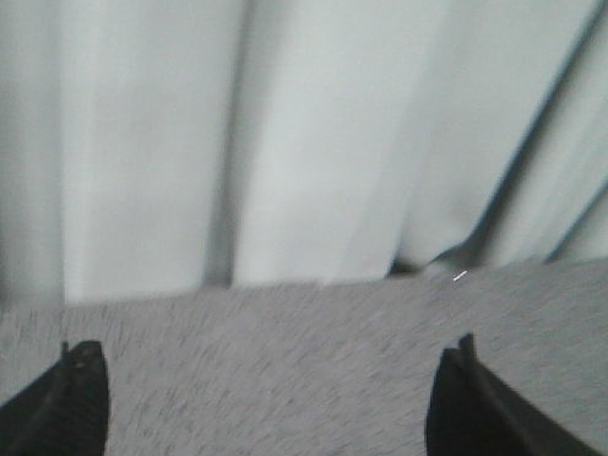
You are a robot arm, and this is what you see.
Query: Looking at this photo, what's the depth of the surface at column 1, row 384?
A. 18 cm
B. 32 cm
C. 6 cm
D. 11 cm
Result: B
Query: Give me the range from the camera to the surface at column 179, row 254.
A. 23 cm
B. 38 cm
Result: B
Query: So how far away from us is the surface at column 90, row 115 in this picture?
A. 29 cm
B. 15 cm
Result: A
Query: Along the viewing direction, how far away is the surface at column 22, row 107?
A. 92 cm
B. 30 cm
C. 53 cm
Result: B
